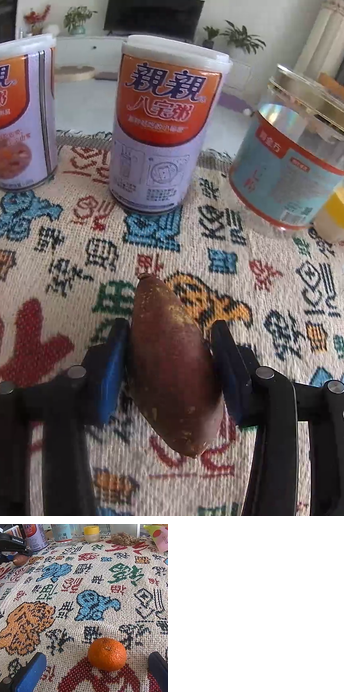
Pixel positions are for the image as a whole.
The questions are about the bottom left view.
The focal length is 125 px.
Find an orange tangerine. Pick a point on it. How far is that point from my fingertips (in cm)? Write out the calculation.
Where the fingertips would meet: pixel (97, 652), depth ≈ 12.9 cm
Orange tangerine: pixel (107, 653), depth ≈ 9.0 cm
Forward = object depth - fingertip depth = 9.0 - 12.9 = -3.9 cm
Right of the fingertips ≈ 0.7 cm
Down from the fingertips ≈ -1.0 cm
Total distance = √(forward² + right² + down²) = √((-3.9)² + 0.7² + (-1.0)²) = 4.1 cm
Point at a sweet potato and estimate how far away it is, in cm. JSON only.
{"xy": [19, 559], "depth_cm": 26.0}
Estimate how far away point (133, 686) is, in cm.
9.5
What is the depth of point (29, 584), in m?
0.214
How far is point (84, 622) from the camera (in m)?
0.140
